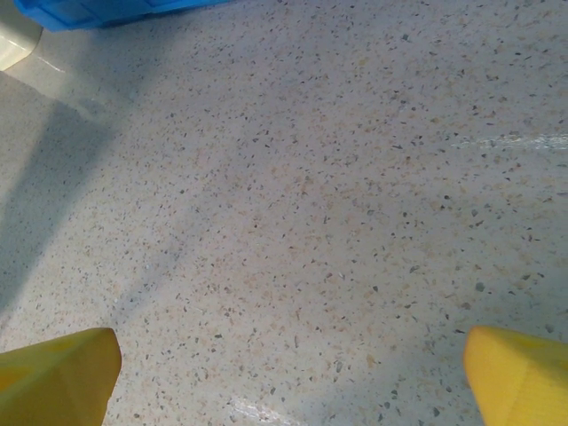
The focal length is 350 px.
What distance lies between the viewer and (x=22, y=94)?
47.2 centimetres

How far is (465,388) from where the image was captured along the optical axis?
0.145 meters

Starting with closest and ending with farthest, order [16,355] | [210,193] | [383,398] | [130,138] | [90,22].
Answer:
1. [16,355]
2. [383,398]
3. [210,193]
4. [130,138]
5. [90,22]

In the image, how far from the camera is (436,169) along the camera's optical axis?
0.570 feet

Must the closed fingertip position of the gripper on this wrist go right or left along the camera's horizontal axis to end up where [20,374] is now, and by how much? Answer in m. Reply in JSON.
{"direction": "left", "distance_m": 0.054}

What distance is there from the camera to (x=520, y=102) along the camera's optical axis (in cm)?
16.2

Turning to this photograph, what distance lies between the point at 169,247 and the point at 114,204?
0.086m

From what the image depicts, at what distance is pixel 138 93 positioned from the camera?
327 mm

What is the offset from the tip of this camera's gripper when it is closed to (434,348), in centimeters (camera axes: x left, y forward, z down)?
(-6.6, 6.2, 2.5)

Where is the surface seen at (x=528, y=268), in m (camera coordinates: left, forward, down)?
(-0.103, 0.145, 0.022)

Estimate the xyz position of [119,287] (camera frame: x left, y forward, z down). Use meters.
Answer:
(0.131, 0.274, 0.056)

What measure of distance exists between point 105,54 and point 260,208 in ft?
0.969

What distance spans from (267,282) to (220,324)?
4.2 centimetres

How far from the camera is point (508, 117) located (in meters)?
0.163

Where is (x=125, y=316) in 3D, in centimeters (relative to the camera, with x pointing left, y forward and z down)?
(12.1, 26.2, 7.6)

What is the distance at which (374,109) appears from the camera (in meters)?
0.199

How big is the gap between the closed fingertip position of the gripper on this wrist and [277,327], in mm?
108

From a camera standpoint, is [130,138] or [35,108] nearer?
[130,138]

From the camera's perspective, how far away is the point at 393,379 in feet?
0.527

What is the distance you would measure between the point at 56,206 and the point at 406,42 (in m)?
0.353

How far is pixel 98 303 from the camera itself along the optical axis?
28.2 centimetres

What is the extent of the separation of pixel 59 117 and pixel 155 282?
27.3cm

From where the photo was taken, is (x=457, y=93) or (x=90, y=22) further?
(x=90, y=22)

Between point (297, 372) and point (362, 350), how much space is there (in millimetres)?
38

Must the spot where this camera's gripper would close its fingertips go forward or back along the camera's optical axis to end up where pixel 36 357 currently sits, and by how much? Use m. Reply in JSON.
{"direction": "back", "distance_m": 0.020}

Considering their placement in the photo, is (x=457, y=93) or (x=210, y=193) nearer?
(x=457, y=93)

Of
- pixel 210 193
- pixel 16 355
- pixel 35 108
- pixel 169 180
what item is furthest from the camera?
pixel 35 108
